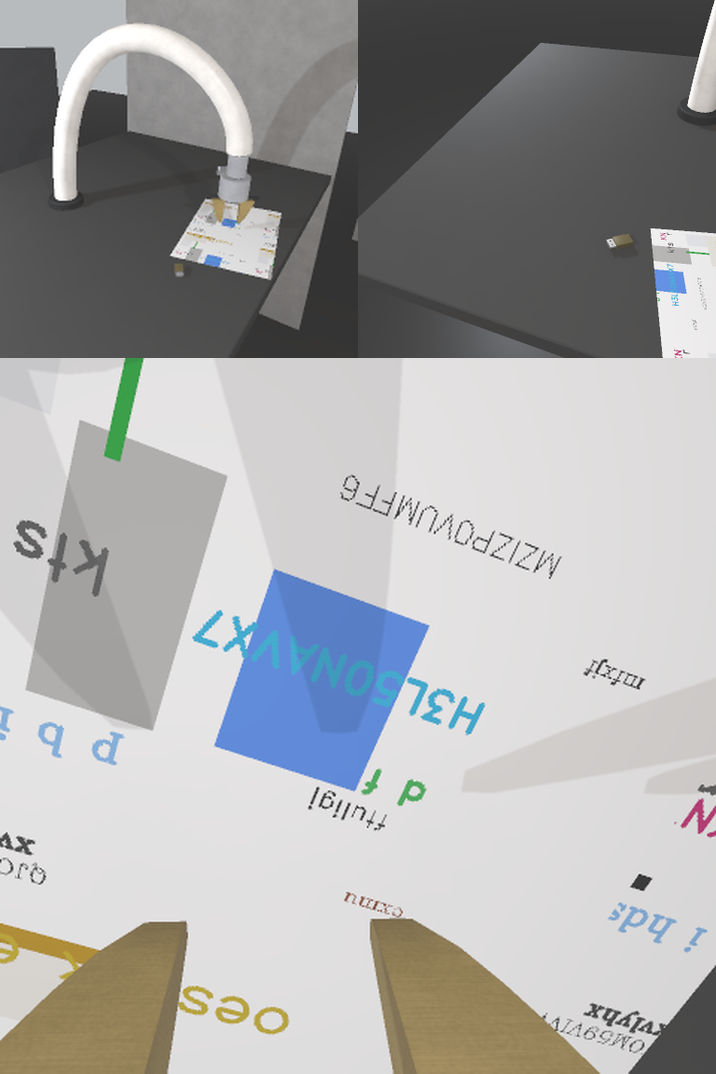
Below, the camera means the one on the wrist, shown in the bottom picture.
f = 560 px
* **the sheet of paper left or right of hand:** right
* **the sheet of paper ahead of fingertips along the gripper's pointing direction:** 1.0 inches
